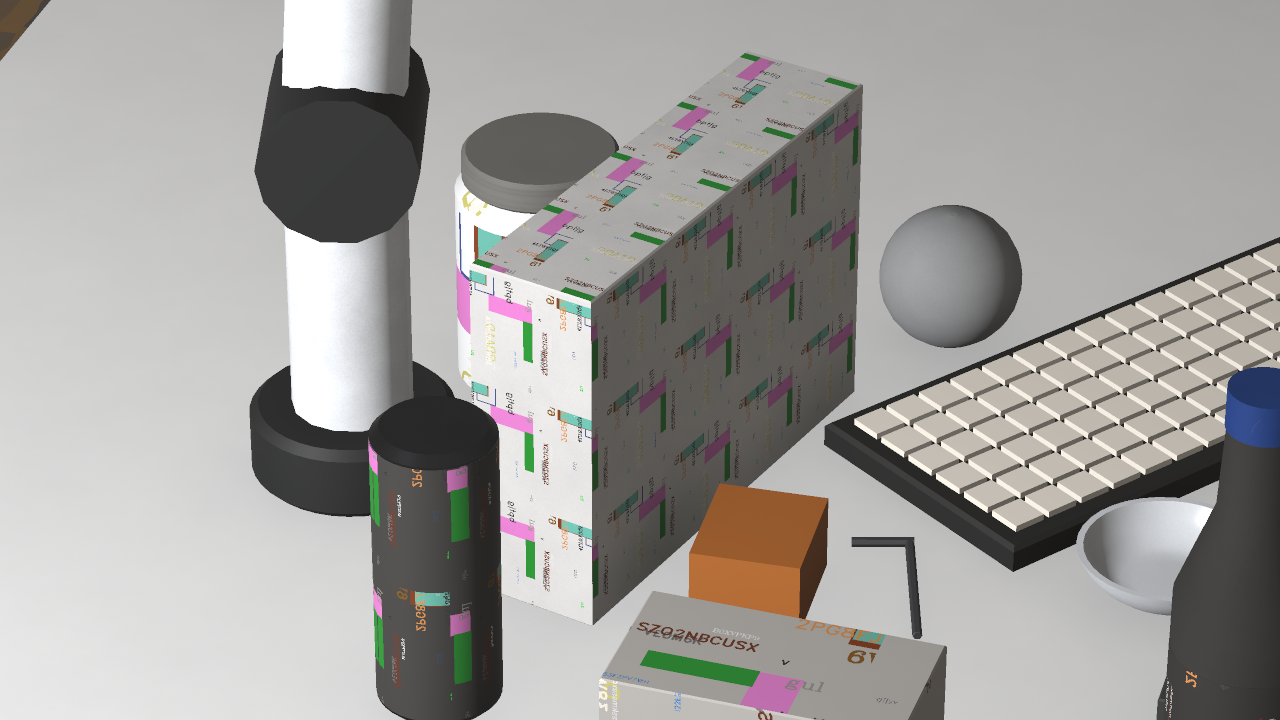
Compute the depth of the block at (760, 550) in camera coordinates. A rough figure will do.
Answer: 2.1 m
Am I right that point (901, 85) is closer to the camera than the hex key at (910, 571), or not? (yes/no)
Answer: no
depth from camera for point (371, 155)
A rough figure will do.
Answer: 2.1 m
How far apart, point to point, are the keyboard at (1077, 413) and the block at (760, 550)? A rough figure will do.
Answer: 0.2 m
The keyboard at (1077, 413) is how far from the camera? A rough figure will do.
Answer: 2.2 m
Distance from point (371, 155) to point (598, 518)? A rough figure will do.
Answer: 0.2 m
